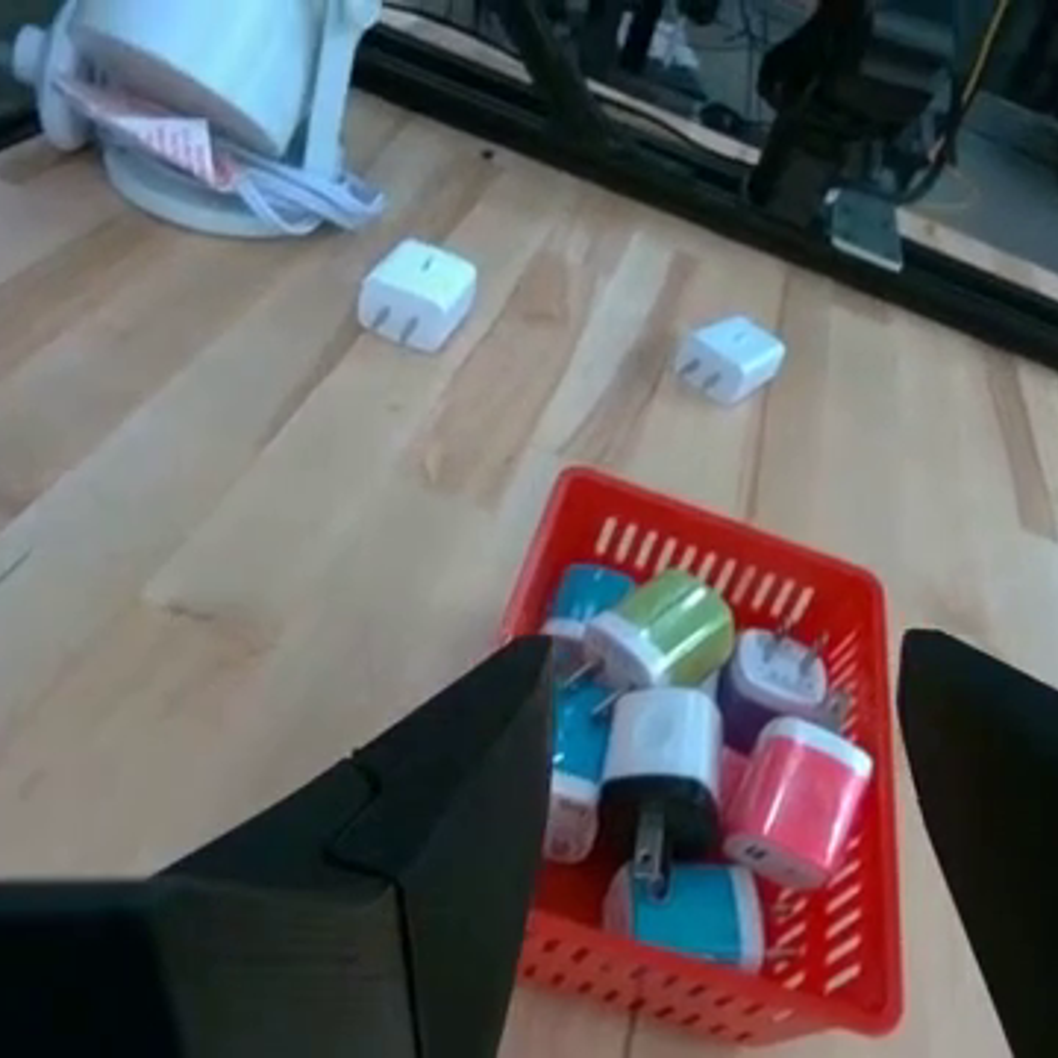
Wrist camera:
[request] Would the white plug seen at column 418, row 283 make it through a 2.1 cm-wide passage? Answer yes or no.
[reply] no
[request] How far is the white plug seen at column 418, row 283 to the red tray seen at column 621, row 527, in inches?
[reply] roughly 6.9 in
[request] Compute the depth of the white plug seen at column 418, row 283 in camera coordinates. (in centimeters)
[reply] roughly 42.1 cm
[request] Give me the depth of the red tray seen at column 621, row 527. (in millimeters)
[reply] roughly 316 mm
